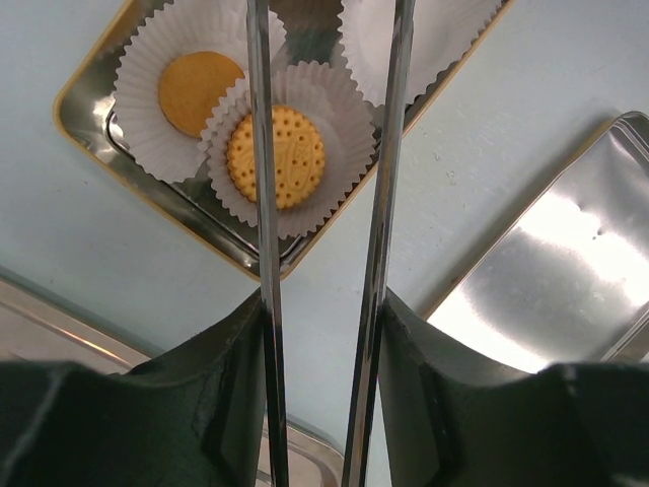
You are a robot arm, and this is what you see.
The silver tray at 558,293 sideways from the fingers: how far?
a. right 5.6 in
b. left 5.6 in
a
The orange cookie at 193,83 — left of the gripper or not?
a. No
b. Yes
b
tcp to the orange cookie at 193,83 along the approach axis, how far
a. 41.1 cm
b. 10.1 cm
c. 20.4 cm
b
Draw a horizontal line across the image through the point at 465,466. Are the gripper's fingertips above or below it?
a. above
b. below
a
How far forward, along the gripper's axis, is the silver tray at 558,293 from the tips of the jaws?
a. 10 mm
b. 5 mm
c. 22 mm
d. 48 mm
d
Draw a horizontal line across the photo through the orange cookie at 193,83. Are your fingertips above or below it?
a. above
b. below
b
